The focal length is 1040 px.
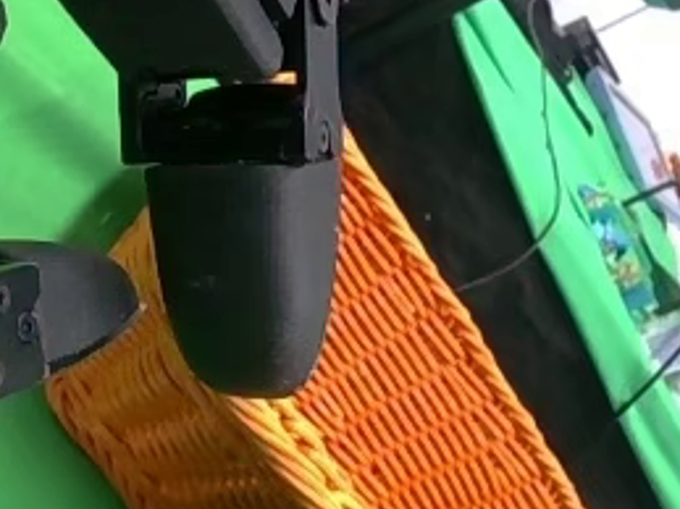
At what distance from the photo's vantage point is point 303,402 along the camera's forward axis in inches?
18.38

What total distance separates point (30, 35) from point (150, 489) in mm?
193

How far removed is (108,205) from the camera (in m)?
0.406

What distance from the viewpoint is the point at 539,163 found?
951 mm

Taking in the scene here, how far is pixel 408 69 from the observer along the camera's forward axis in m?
0.873

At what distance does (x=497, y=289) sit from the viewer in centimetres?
95.0

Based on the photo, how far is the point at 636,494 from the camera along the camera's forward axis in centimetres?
101.7

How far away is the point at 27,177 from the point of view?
36.7 centimetres

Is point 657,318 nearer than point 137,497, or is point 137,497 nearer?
point 137,497

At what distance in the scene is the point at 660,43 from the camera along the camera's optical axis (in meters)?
2.026

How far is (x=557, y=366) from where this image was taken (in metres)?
0.975

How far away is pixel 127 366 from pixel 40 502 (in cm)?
4.9

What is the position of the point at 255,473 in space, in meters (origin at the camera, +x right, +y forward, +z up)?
(-0.024, 0.296, -0.061)

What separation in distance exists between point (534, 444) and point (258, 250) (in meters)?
0.357

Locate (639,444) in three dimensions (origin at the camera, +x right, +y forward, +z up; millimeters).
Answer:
(266, 988, -169)

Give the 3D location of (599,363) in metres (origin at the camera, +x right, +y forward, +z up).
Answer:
(0.229, 0.972, -0.095)

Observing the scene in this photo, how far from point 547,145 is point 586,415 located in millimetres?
250

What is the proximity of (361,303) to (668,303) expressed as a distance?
696mm
